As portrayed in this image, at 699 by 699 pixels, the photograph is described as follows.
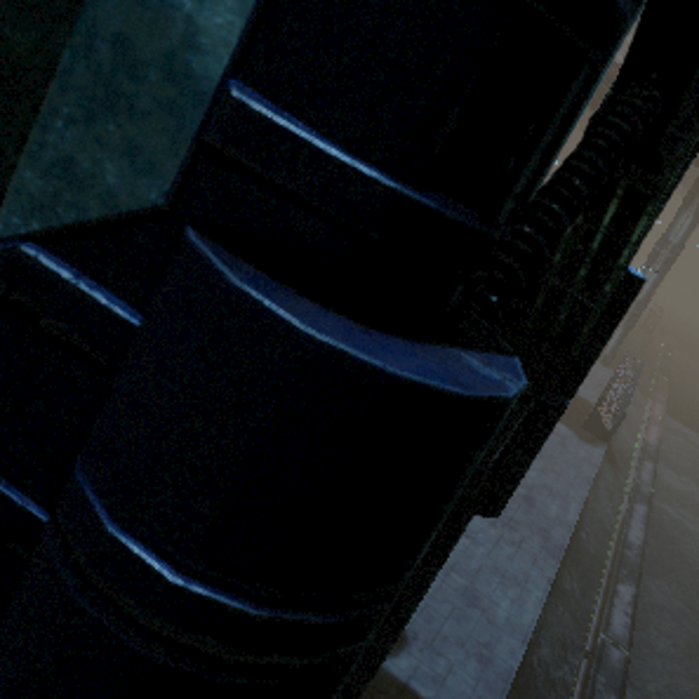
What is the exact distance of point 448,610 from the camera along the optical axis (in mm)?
12336

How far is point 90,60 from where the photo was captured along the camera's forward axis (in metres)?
0.76

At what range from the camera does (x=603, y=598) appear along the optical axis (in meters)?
16.8

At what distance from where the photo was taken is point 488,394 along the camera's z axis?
0.73 m

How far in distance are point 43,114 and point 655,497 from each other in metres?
27.0

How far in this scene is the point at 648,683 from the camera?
14989mm

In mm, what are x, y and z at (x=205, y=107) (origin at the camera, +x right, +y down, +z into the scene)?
(-130, -230, 728)

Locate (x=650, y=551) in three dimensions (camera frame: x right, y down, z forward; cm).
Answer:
(865, 577, 2078)

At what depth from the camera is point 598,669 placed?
1334 cm

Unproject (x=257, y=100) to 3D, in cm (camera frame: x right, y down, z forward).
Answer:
(-8, -23, 71)

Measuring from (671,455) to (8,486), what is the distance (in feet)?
109

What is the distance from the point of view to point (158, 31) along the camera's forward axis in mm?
733

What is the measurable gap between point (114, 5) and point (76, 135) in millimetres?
130

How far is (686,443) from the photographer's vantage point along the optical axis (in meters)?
33.4

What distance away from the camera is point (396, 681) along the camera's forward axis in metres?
10.5

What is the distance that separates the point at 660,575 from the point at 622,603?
4667 millimetres
